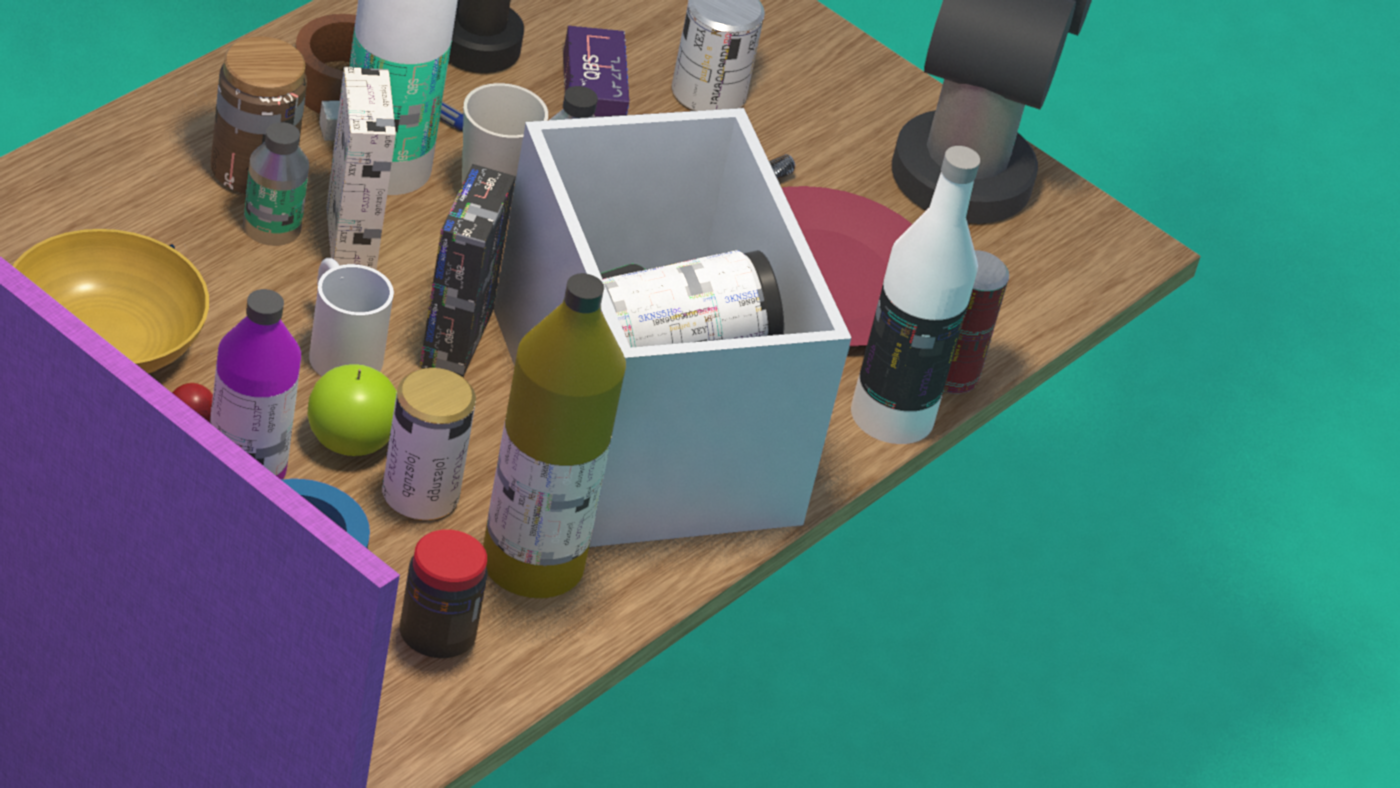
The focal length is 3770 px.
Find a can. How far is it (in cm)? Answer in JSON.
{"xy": [717, 53], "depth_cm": 360.2}
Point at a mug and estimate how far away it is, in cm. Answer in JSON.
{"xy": [350, 317], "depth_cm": 324.3}
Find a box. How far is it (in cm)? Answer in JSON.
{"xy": [360, 167], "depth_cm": 331.9}
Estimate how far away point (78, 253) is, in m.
3.315
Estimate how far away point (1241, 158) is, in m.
5.136
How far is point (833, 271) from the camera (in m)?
3.510
